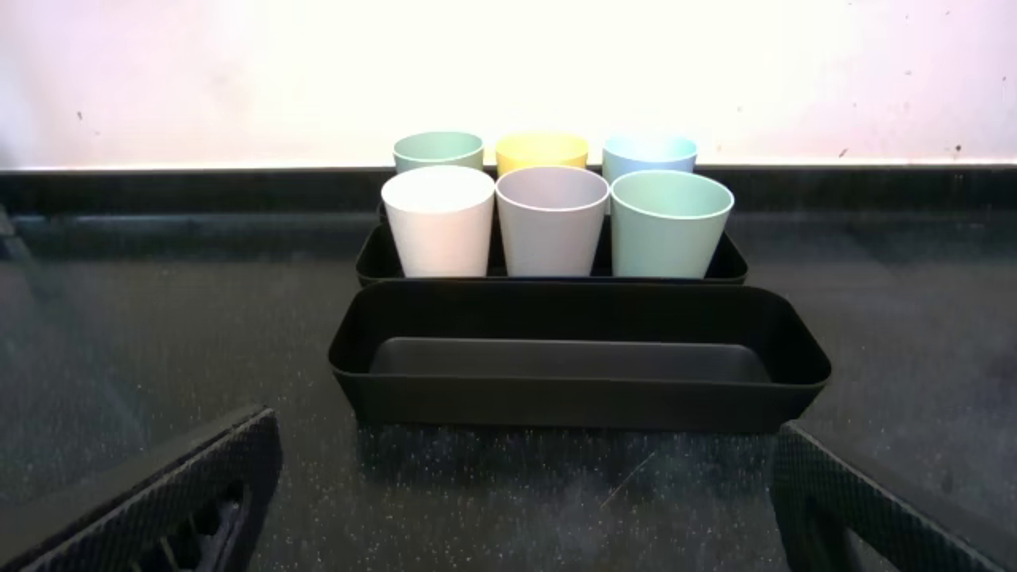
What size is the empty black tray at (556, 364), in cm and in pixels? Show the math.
True size ≈ 27.1 cm
Edges: (329, 348), (826, 361)
Size in pixels = √((826 − 329)² + (361 − 348)²) = 497 px
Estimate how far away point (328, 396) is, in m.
0.317
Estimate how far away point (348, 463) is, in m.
0.274
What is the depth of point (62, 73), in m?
0.491
